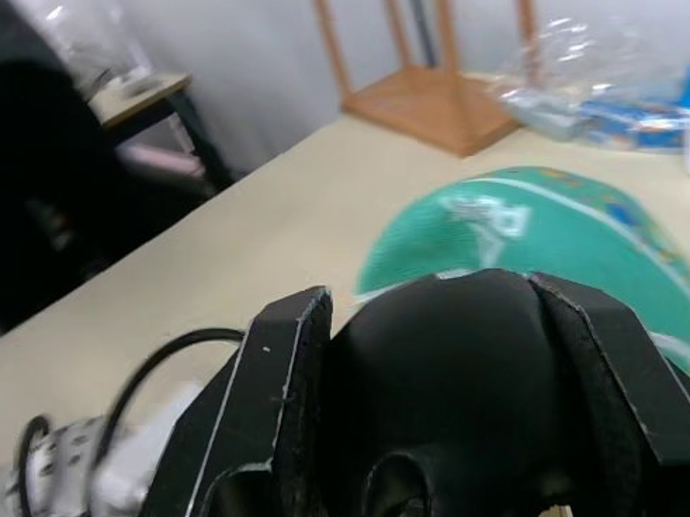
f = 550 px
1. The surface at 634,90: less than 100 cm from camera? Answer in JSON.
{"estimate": true}
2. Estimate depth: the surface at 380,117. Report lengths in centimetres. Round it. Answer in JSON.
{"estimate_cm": 77}
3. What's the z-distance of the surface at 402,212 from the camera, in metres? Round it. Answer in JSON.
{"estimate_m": 0.31}
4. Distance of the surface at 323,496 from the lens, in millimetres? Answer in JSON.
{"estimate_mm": 72}
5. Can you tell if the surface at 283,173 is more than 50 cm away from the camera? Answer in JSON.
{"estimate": true}
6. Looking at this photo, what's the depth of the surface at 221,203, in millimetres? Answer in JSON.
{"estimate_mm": 774}
